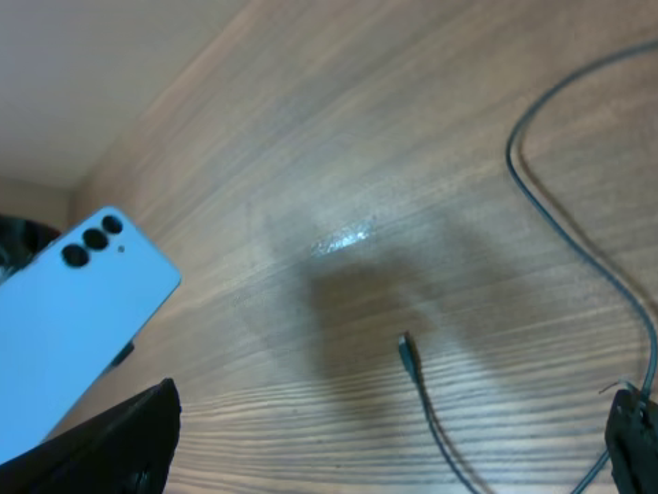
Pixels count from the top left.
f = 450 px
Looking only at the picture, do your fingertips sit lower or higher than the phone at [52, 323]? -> lower
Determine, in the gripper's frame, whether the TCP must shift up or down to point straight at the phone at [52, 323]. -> down
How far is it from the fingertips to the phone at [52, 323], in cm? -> about 23.5 cm
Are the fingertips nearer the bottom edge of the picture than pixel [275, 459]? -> no
